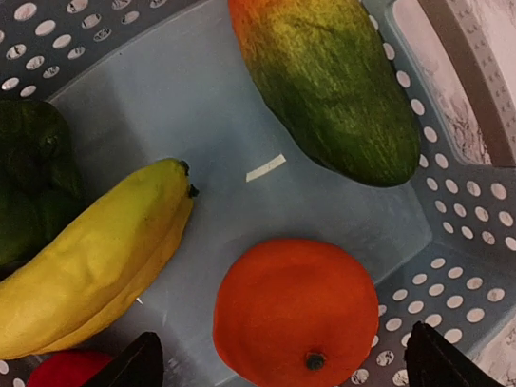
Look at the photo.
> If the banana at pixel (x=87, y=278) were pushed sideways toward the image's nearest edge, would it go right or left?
left
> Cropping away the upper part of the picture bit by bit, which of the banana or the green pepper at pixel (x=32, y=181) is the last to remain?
the banana
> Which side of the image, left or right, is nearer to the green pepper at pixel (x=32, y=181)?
left
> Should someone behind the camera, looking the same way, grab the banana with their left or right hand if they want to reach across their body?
right
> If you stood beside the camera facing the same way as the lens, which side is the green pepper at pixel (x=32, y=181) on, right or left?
left
